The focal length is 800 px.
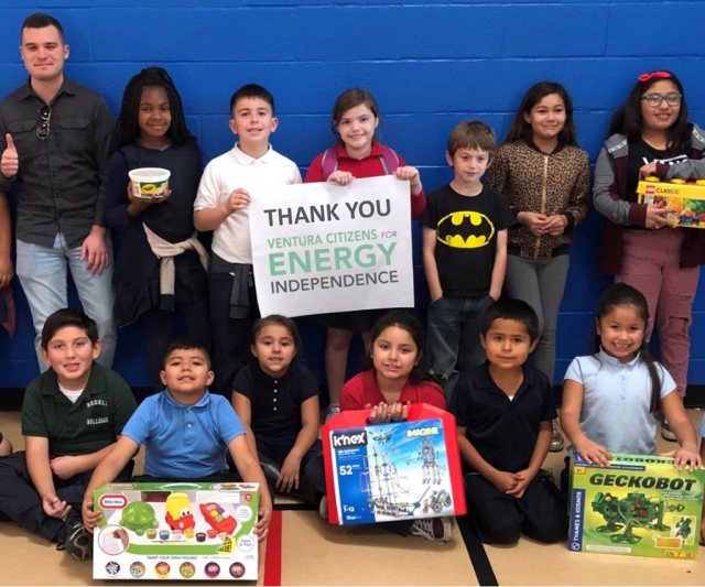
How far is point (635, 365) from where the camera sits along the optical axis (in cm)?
304

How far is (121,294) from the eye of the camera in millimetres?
3652

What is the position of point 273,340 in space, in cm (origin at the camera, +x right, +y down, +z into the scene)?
(-32, 19, 324)

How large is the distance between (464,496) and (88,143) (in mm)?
2257

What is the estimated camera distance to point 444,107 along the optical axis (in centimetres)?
376

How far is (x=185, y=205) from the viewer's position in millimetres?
3600

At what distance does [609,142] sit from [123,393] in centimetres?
241

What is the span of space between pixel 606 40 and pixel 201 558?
286cm

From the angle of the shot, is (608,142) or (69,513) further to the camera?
(608,142)

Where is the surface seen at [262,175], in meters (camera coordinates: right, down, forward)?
(-0.39, -0.52, 3.51)

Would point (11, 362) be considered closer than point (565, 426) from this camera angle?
No

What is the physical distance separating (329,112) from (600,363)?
1.70 metres

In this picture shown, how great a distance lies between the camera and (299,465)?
10.5ft

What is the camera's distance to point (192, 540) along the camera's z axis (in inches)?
102

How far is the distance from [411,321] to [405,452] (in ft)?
1.94

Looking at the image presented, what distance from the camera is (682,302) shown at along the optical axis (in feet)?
12.5

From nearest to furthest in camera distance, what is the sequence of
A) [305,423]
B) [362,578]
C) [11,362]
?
[362,578] < [305,423] < [11,362]

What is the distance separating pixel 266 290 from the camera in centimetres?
353

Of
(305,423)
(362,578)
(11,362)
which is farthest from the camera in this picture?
(11,362)

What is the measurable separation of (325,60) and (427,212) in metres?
0.86

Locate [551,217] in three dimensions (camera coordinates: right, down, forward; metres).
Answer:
(0.90, -0.34, 3.61)

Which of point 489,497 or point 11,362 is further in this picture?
point 11,362

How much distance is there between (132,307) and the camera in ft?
12.0
